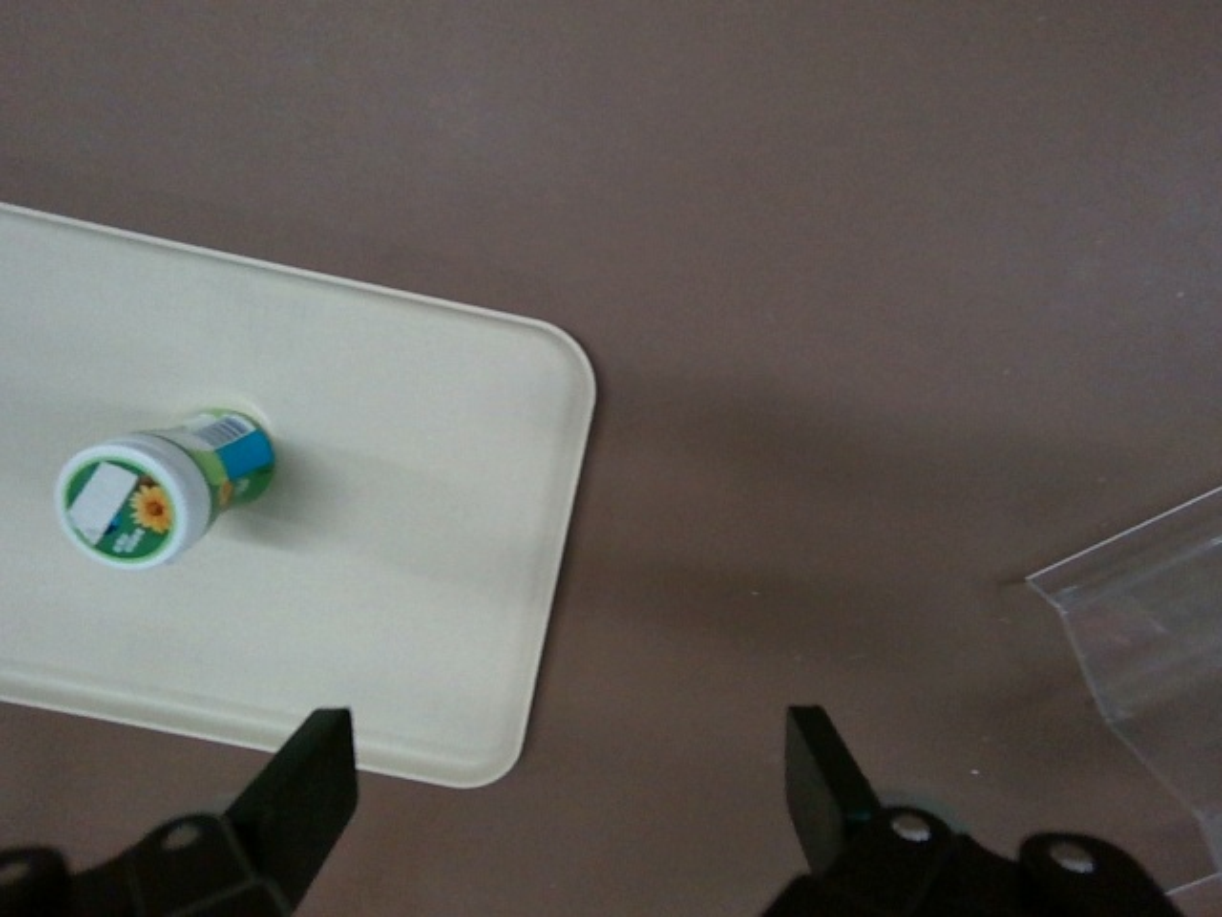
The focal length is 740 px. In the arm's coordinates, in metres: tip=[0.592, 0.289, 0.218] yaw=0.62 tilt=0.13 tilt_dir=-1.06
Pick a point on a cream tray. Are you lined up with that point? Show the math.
Cream tray: pixel (422, 438)
Spot straight below the gripper: (608, 451)
Error right in the picture ≈ -0.095 m
Error up in the picture ≈ 0.009 m
Picture right, in the arm's axes = (cos(yaw), sin(yaw)) = (cos(0.62), sin(0.62)) = (0.814, 0.581)
Picture up, in the arm's axes = (-sin(yaw), cos(yaw)) = (-0.581, 0.814)
Move = error right × picture right + error up × picture up = -0.095 × (0.814, 0.581) + 0.009 × (-0.581, 0.814) = (-0.083, -0.048) m
Target = tip + move = (0.592, 0.289) + (-0.083, -0.048) = (0.509, 0.241) m
Length of the move = √((-0.083)² + (-0.048)²) = 0.096 m
Lined up (within 0.02 m)? 0.096 ≥ 0.02, so no
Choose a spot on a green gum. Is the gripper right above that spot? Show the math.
Green gum: pixel (153, 490)
Spot straight below the gripper: (608, 451)
Error right in the picture ≈ -0.182 m
Error up in the picture ≈ 0.007 m, ignoring height (the point only appears below the landing spot because of the viewpoint)
Picture right, in the arm's axes = (cos(yaw), sin(yaw)) = (cos(0.62), sin(0.62)) = (0.814, 0.581)
Picture up, in the arm's axes = (-sin(yaw), cos(yaw)) = (-0.581, 0.814)
Move = error right × picture right + error up × picture up = -0.182 × (0.814, 0.581) + 0.007 × (-0.581, 0.814) = (-0.152, -0.100) m
Target = tip + move = (0.592, 0.289) + (-0.152, -0.100) = (0.440, 0.189) m
Length of the move = √((-0.152)² + (-0.100)²) = 0.182 m
Lined up (within 0.02 m)? 0.182 ≥ 0.02, so no
